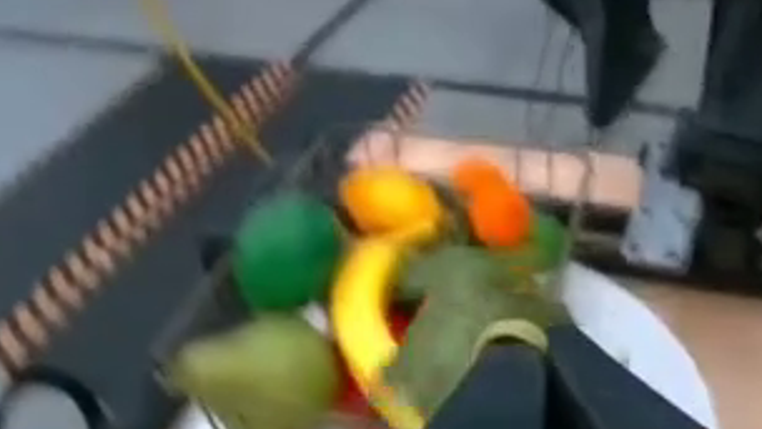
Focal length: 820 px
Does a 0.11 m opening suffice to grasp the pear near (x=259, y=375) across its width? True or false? true
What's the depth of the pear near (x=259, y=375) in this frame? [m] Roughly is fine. 0.47 m
